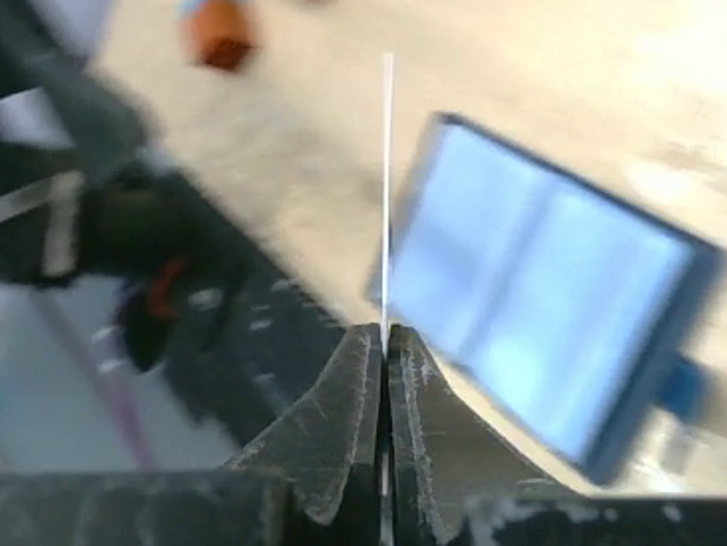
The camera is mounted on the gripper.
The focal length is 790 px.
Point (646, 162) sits 0.30 m from the camera.
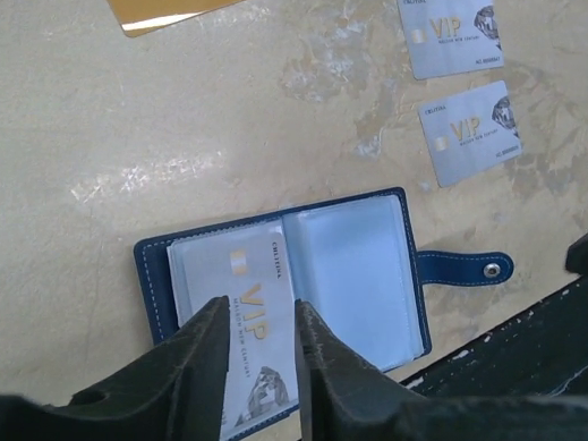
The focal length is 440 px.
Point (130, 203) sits 0.20 m from the camera.
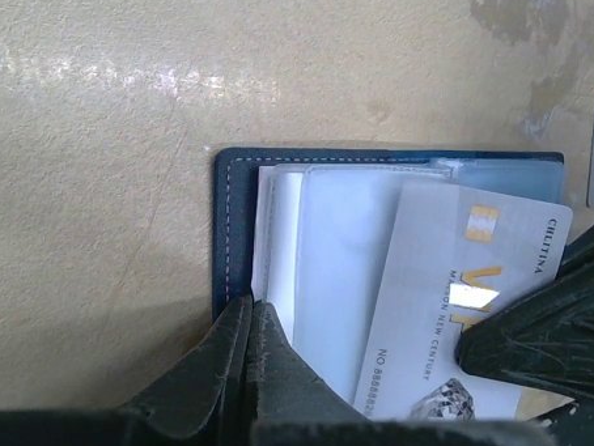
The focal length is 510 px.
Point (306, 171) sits 0.15 m from the camera.
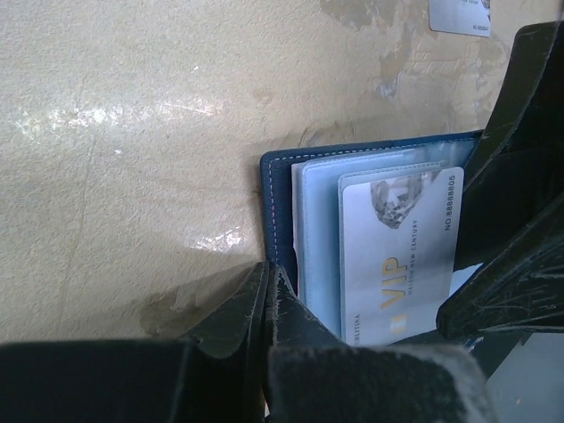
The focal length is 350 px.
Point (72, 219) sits 0.11 m from the camera.
